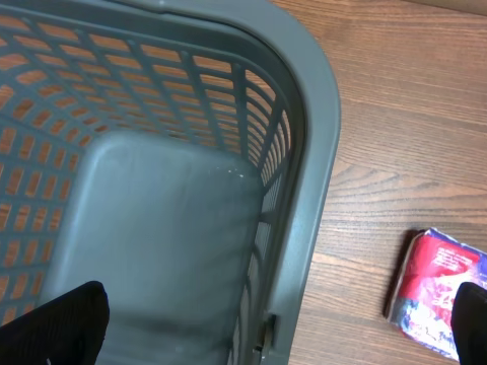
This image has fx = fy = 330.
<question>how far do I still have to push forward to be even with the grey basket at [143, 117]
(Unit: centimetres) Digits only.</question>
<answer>29.0</answer>
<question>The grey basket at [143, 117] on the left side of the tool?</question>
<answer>yes</answer>
